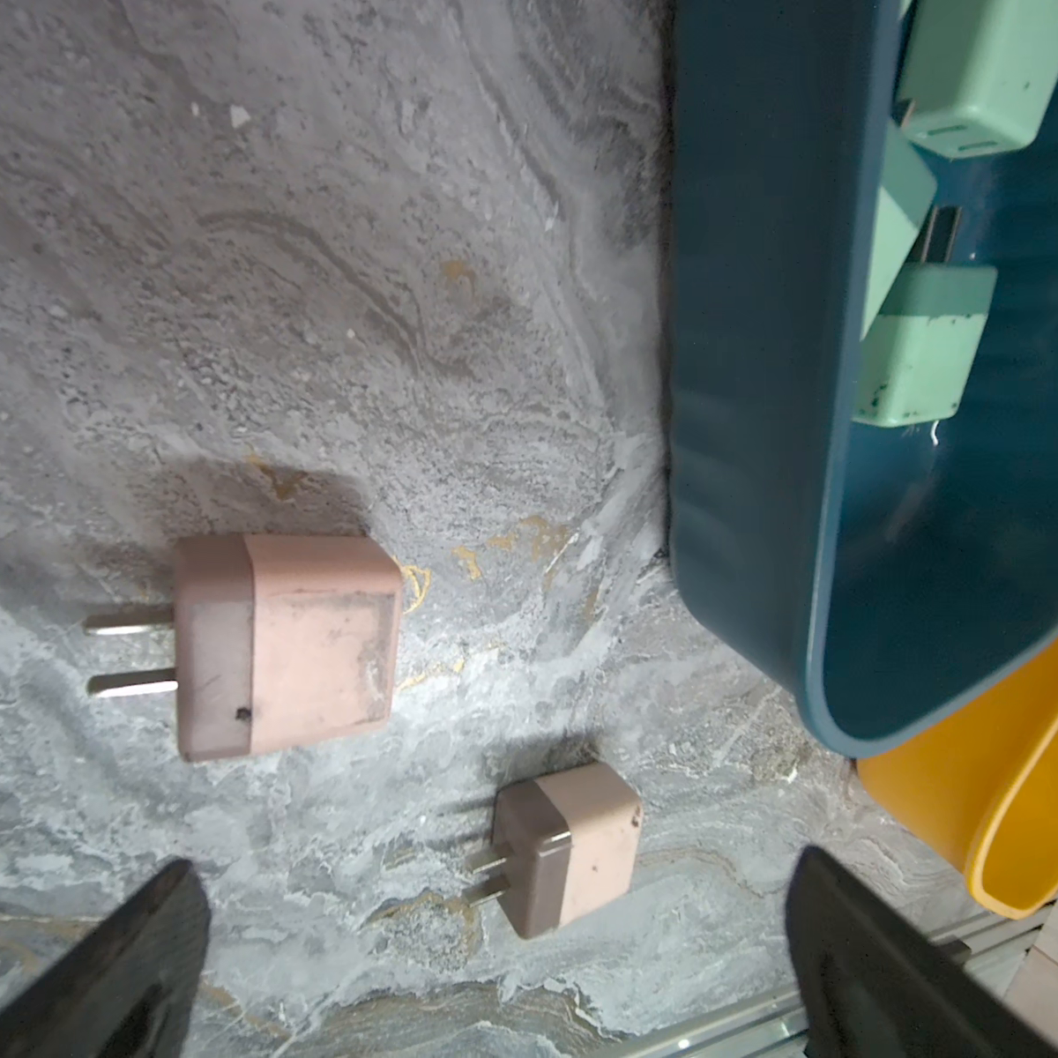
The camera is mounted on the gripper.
**Question:** Determine the physical width of the beige plug at (566, 821).
**Answer:** Approx. 2.3 inches

**Question:** Looking at this photo, what's the depth of the yellow tray at (1007, 784)?
**Answer:** Approx. 9.1 inches

**Question:** Please determine how far apart the yellow tray at (1007, 784) and the beige plug at (566, 821) are.
**Answer:** Approx. 7.2 inches

**Question:** how far away is the beige plug at (566, 821) from the camera in this shot
**Answer:** Approx. 7.3 inches

